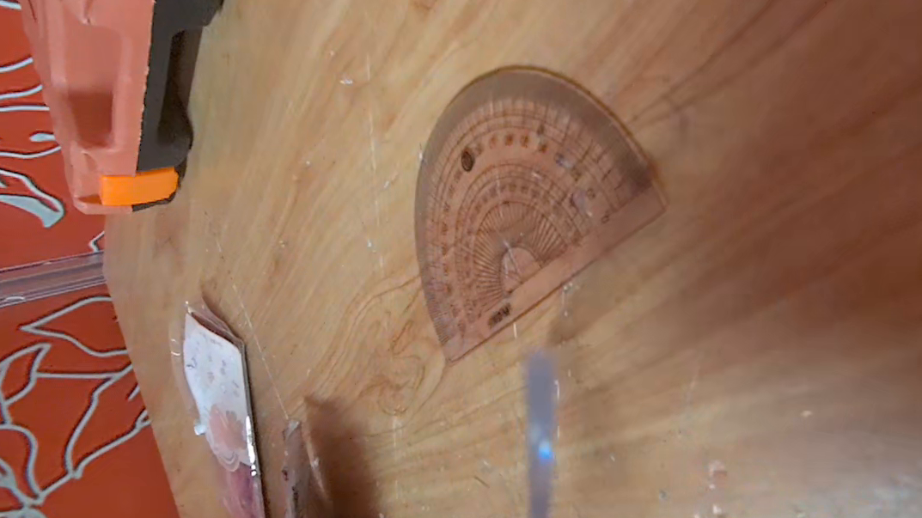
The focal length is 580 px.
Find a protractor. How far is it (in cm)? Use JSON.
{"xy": [528, 207], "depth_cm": 14.6}
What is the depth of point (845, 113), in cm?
9.0
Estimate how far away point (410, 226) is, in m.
0.189
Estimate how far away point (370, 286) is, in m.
0.218
